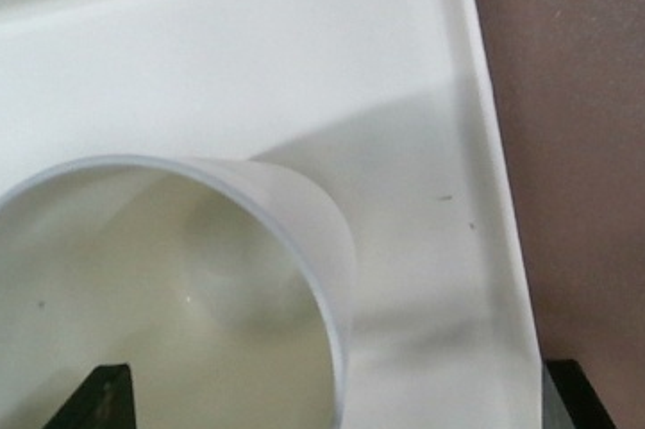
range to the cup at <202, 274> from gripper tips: 5.8 cm
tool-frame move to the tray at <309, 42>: 1.0 cm left, 7.8 cm up, 4.4 cm forward
